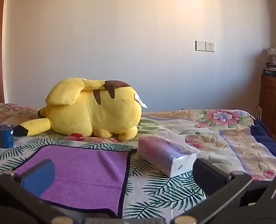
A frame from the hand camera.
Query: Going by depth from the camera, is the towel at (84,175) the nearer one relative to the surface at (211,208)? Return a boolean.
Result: false
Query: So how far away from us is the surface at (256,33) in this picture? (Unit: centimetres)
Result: 158.1 centimetres
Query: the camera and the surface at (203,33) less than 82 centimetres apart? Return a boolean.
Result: false
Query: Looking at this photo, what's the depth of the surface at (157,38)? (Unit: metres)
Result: 1.663 metres
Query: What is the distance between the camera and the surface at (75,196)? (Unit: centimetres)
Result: 39.2 centimetres
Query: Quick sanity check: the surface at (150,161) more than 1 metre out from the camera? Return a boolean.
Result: false
